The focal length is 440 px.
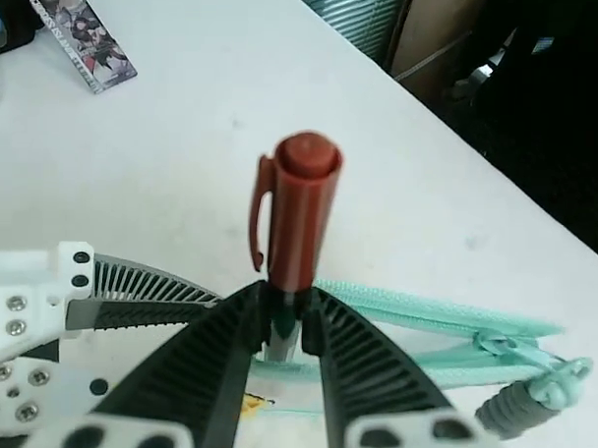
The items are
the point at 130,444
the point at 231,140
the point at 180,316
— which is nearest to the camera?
the point at 130,444

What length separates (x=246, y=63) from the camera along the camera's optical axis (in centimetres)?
49.3

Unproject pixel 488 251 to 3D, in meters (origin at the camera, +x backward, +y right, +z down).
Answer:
(-0.409, 0.175, 0.025)

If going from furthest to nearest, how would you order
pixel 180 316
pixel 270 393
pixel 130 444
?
pixel 270 393 → pixel 180 316 → pixel 130 444

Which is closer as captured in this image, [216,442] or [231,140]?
[216,442]

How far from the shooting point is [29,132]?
39.8 cm

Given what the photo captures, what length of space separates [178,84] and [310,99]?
13.8 centimetres

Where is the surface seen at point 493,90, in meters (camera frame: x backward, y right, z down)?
(-0.663, 0.291, -0.199)

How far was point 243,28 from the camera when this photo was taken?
0.52m

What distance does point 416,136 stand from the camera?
473 mm

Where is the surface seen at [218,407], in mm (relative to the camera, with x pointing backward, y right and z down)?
(-86, -16, 36)

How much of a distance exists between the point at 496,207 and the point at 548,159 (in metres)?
0.26

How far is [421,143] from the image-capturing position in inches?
18.41

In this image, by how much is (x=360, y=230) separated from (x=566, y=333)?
0.635ft

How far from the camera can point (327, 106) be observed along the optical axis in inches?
18.79

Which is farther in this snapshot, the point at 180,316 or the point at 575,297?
the point at 575,297

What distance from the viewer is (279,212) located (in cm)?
10.5

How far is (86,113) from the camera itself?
41.9cm

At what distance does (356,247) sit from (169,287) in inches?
8.58

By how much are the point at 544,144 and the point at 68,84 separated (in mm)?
597

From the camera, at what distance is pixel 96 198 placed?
1.234 feet

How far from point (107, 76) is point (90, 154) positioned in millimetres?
94
